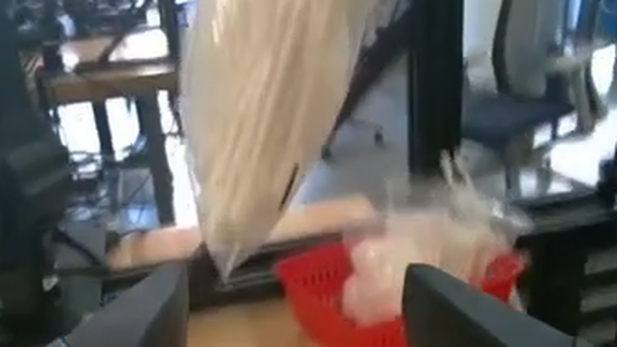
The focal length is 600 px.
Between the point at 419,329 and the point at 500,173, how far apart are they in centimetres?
234.1

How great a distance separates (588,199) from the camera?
619 mm

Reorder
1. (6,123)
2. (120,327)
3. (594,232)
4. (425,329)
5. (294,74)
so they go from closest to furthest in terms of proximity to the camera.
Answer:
(120,327) < (425,329) < (294,74) < (6,123) < (594,232)

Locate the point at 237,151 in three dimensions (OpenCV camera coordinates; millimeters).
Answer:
(-17, -5, 144)

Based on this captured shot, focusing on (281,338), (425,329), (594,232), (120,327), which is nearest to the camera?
(120,327)

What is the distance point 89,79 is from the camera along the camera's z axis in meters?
1.537

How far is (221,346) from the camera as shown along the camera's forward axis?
0.461 meters

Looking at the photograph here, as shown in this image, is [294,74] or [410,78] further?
[410,78]

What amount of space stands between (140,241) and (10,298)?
0.178m

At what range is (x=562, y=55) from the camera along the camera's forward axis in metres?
2.188

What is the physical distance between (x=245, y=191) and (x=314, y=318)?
1.011ft

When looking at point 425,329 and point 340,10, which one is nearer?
point 425,329

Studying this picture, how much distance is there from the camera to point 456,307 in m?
0.087

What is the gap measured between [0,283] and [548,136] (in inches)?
88.53

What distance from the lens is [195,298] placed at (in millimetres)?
507

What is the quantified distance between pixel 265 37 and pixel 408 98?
1.202 feet

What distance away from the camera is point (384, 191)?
49.1 centimetres

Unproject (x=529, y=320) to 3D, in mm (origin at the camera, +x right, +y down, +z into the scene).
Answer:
(30, 20, 84)

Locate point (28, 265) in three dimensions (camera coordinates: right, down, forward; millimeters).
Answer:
(-226, 74, 458)

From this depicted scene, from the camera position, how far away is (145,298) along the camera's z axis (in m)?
0.086

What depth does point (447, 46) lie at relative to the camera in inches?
18.49

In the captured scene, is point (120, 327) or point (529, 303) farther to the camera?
point (529, 303)

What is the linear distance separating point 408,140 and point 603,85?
2081 millimetres
